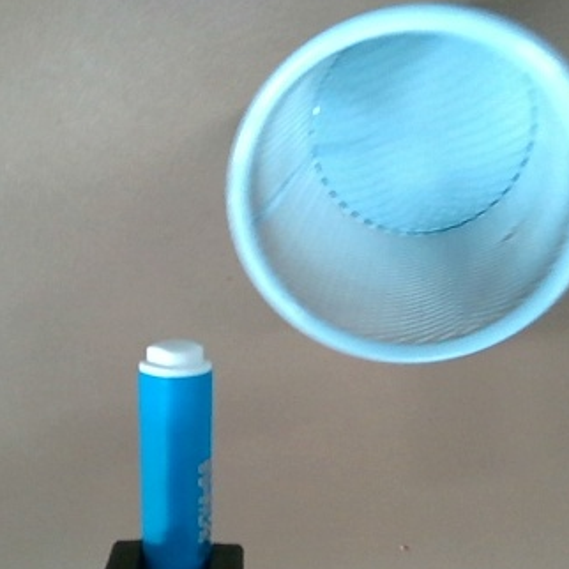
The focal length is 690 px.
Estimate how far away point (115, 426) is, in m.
0.361
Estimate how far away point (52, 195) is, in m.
0.307
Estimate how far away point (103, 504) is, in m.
0.391
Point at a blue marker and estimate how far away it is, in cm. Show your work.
Location: (174, 368)
Edge pixels: (144, 548), (209, 548)
Span in the image = 209 - 144 = 65 px
Real span ≈ 1.4 cm
Distance from the camera = focal length · real span / span in the image = 690 · 1.4 / 65 = 14.9 cm
